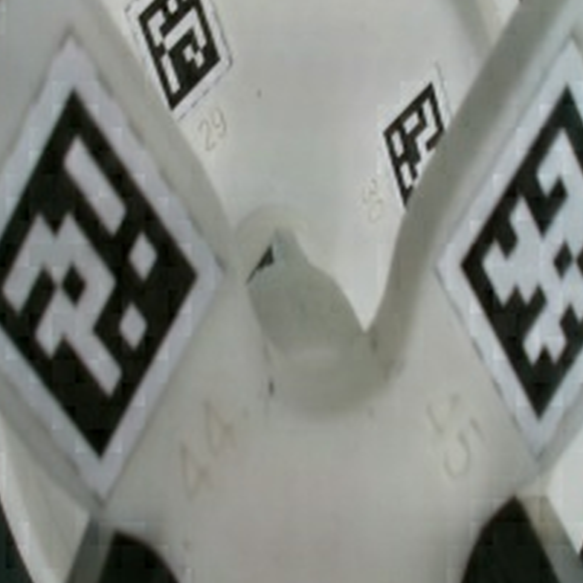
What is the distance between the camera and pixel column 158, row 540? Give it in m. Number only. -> 0.056
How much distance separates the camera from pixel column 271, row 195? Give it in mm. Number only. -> 140
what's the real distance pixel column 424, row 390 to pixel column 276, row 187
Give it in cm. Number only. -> 9.2
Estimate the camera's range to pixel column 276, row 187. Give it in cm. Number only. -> 14.0
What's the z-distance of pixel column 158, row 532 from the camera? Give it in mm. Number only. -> 56
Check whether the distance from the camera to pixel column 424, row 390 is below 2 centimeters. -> no
